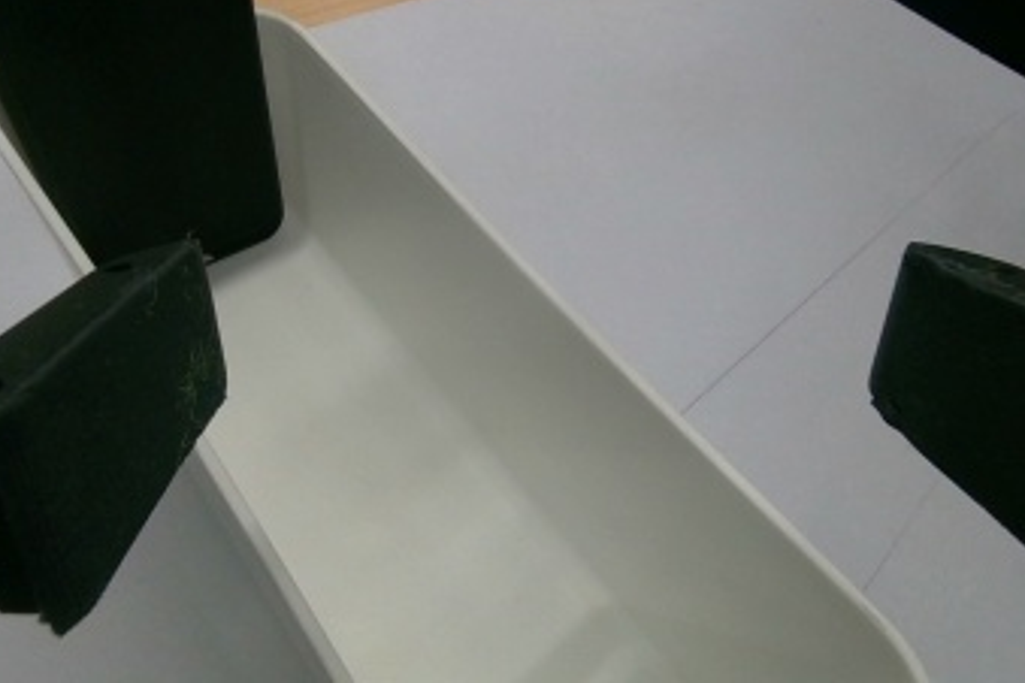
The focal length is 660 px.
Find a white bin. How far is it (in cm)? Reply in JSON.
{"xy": [506, 533], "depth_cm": 22.8}
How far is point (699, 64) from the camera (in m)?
0.44
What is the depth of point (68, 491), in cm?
6.0
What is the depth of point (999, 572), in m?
0.26
